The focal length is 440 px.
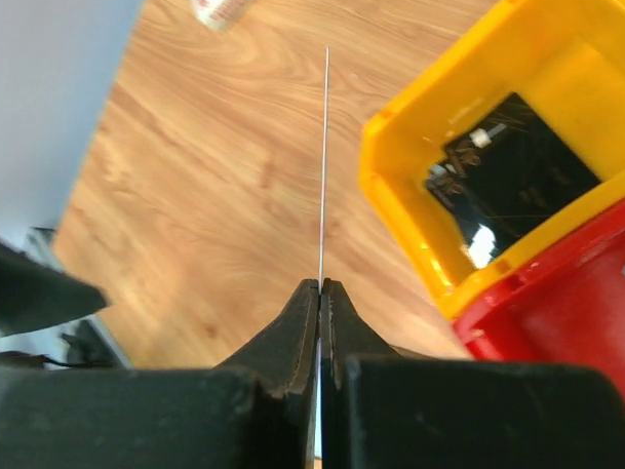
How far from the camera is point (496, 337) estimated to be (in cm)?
25.7

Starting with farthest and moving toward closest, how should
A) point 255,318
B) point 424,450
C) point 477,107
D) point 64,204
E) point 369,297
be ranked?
point 64,204
point 255,318
point 369,297
point 477,107
point 424,450

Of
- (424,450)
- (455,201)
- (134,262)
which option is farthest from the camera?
(134,262)

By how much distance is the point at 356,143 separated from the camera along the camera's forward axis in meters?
0.37

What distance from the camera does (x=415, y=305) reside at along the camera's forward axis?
326 millimetres

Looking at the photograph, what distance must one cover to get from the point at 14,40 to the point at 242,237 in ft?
1.28

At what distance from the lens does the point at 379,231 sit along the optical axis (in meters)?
0.35

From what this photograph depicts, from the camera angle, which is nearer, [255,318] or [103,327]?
[255,318]

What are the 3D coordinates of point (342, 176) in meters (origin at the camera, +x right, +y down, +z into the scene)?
(0.025, -0.049, 0.372)

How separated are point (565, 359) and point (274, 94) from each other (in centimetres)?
32.5

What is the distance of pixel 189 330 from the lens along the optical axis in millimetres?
465

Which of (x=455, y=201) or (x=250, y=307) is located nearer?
(x=455, y=201)

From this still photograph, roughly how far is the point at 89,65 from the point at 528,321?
0.62 meters

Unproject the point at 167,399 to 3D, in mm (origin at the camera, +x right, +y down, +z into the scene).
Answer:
(-11, 12, 32)

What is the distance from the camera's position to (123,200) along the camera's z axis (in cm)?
55.4

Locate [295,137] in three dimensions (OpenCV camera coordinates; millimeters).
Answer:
(-16, -89, 404)

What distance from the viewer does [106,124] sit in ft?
1.95

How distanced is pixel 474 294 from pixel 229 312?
266mm

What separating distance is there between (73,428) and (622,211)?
226mm

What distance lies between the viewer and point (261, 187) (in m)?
0.42

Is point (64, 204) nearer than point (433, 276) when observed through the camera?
No

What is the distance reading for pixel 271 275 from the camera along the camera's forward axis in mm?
407
